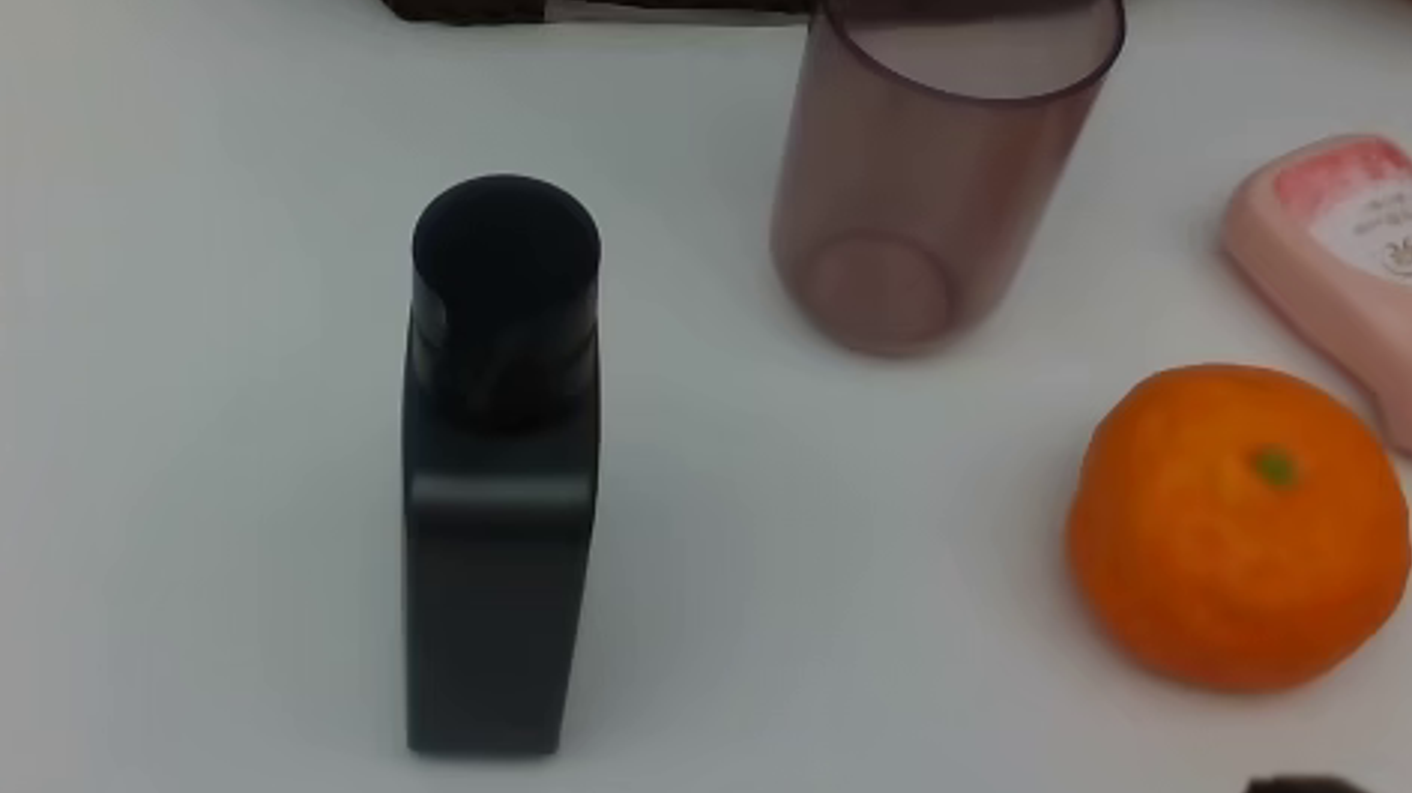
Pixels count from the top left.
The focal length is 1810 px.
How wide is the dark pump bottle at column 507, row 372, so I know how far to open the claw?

Close to 32 mm.

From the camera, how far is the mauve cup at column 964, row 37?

Maybe 417 mm.

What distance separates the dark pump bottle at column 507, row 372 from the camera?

Approximately 284 mm.

